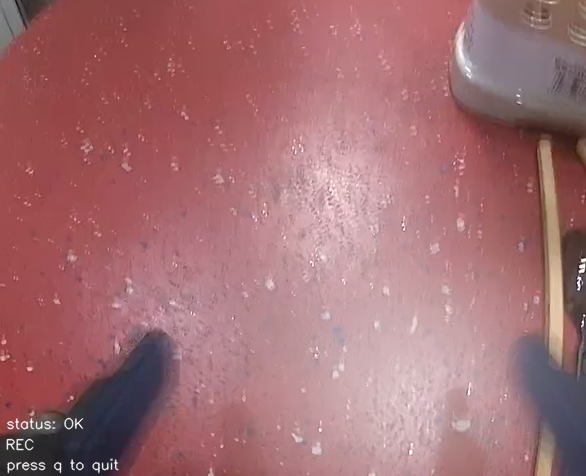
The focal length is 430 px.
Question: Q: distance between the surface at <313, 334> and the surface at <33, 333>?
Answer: 13.6 cm.

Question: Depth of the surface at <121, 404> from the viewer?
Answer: 8.5 cm.

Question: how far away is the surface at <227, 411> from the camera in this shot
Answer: 16.0 cm.

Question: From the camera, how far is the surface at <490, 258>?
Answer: 19.0 cm.

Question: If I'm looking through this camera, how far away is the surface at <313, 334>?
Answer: 17.6 cm.

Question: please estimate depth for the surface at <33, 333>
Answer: 17.8 cm.

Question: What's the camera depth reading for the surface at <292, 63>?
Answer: 27.2 cm.

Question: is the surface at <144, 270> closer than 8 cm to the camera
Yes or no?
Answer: No.

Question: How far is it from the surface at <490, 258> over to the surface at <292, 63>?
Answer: 18.1 cm.

